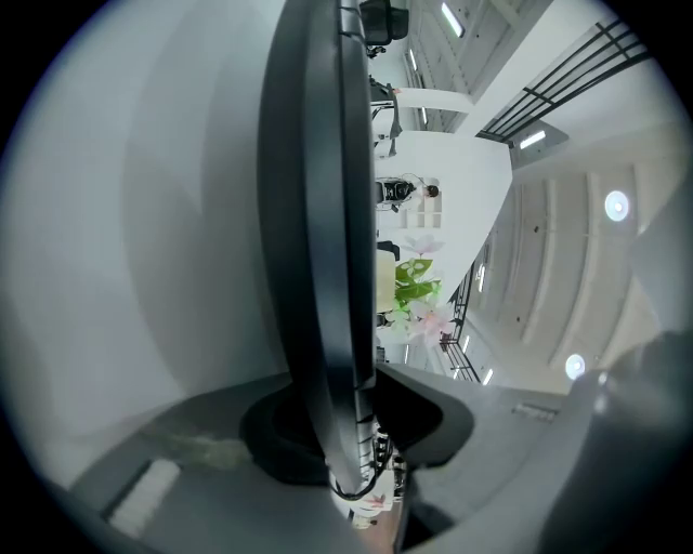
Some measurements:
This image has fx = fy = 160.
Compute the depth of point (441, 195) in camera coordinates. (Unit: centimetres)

About 241.4 cm

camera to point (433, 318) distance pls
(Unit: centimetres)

About 21.7 cm

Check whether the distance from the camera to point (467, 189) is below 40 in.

No

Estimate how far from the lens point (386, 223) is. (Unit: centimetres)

About 274.3 cm

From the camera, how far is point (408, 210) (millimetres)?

About 2591 mm

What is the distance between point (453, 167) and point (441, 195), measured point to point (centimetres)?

About 58.3 cm

